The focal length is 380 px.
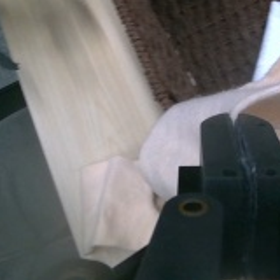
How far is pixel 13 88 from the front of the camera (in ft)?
2.08

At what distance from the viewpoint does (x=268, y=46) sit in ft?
1.04

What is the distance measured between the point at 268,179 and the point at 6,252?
46.3 centimetres

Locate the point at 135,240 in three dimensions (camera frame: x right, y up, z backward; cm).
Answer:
(-0.2, -8.2, -31.8)

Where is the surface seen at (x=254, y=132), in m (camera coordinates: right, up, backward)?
(0.032, 0.002, -0.104)

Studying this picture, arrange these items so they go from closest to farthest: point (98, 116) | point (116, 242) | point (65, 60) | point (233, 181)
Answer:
point (233, 181) → point (116, 242) → point (98, 116) → point (65, 60)

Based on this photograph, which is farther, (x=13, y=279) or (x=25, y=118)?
(x=25, y=118)

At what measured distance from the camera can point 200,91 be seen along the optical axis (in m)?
0.35

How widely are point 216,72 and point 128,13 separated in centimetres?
11.8

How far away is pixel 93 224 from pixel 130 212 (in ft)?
0.13

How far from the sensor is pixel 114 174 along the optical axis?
1.111ft

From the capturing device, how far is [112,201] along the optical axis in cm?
32.8

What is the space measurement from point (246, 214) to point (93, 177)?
0.29 m

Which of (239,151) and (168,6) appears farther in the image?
(168,6)

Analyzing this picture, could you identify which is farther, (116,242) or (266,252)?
(116,242)

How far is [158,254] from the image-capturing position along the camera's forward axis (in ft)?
0.20

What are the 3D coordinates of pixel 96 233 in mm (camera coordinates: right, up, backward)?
(-33, -76, -322)

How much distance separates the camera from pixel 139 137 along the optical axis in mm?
367

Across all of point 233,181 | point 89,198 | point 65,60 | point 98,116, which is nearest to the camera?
point 233,181

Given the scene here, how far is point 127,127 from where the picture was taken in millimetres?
374

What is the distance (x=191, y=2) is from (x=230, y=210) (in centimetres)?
32.2

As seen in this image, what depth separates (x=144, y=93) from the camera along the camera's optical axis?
14.65 inches

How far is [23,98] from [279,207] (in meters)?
0.59
